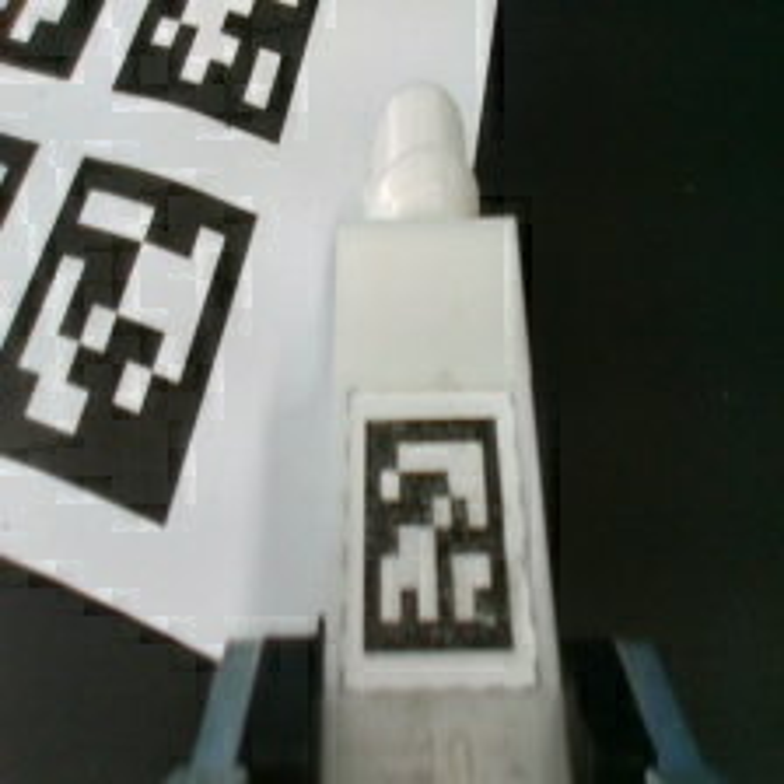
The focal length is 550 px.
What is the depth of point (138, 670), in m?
0.103
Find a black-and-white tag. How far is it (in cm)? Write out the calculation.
Location: (106, 358)
Edge pixels: (21, 303), (210, 366)
Apparent size = √((210 - 21)² + (366 - 303)²) = 199 px
Actual size ≈ 4.7 cm
Depth = focal length · actual size / apparent size = 550 · 4.7 / 199 = 13.0 cm
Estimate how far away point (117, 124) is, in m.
0.146
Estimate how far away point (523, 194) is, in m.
0.137
